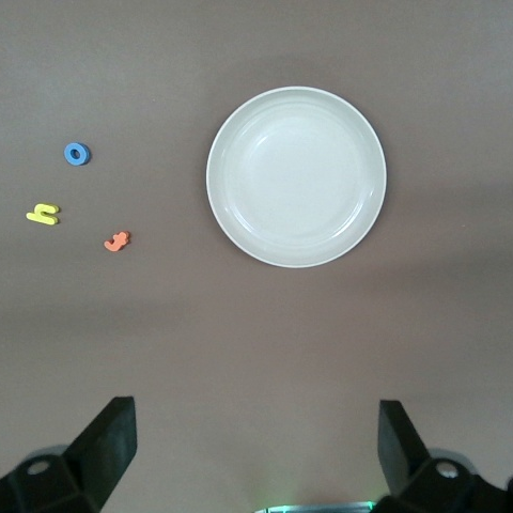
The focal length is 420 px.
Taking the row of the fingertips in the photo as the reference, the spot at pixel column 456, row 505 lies below it.
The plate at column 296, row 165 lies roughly 34.7 centimeters from the fingertips.
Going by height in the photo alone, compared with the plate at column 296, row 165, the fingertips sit lower.
